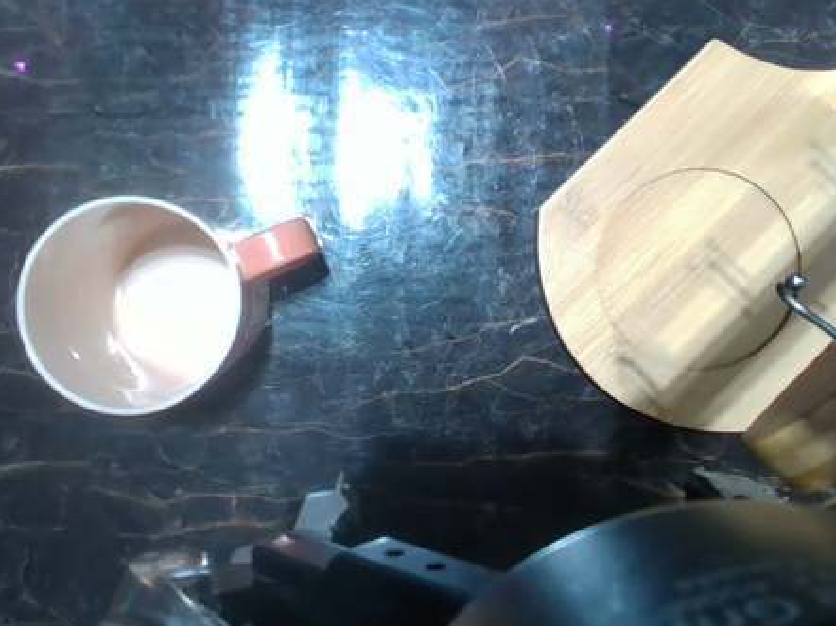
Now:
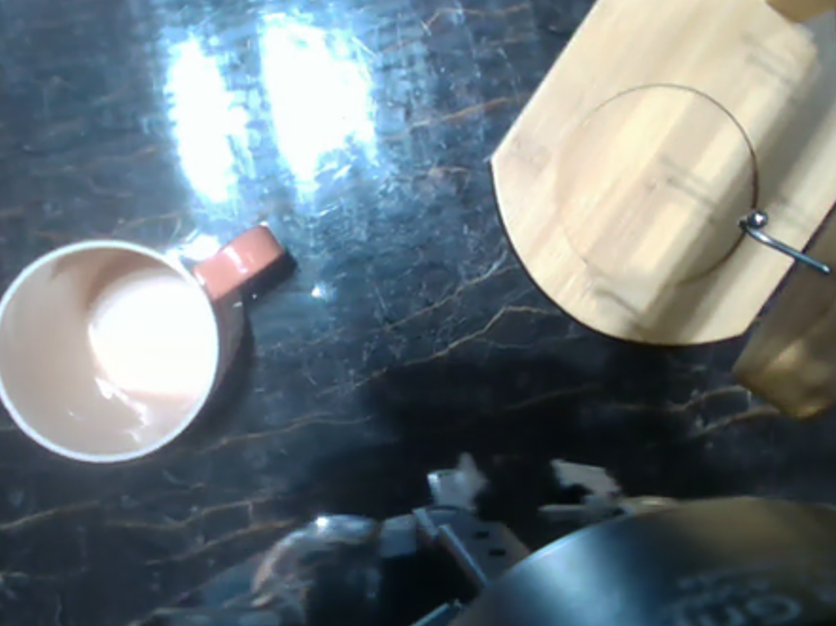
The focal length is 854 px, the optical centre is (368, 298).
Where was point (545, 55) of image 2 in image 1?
[612, 120]
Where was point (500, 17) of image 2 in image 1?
[574, 76]
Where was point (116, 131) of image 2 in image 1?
[185, 110]
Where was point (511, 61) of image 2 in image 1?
[577, 119]
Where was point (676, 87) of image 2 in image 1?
[734, 176]
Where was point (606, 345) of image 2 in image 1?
[619, 414]
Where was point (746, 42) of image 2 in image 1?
[811, 146]
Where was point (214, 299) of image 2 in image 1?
[245, 279]
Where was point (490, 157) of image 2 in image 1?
[539, 207]
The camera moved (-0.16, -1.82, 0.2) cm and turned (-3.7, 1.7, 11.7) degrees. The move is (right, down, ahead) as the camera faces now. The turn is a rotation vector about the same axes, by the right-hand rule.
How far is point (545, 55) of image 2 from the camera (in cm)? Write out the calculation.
Same point in image 1: (612, 120)
Lens distortion: small
Without the rotation = (612, 120) rotated by (3.7, -1.7, -11.7) degrees = (542, 19)
Shift in y = 19 - 55 = -36 px
Pixels from centre = 19 - 298 = -279 px
Depth = (focal length × move down - pixels from centre × move ahead) / shift = (854 × (-1.82) - (-279) × 0.2) / (-36) = (-1554.28 - (-55.8)) / (-36) = -1498.48 / (-36) = 41.6 cm
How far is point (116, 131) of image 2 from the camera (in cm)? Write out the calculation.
Same point in image 1: (185, 110)
Lens distortion: small
Without the rotation = (185, 110) rotated by (3.7, -1.7, -11.7) degrees = (115, 95)
Shift in y = 95 - 131 = -36 px
Pixels from centre = 95 - 298 = -203 px
Depth = (focal length × move down - pixels from centre × move ahead) / shift = (854 × (-1.82) - (-203) × 0.2) / (-36) = (-1554.28 - (-40.6)) / (-36) = -1513.68 / (-36) = 42.0 cm
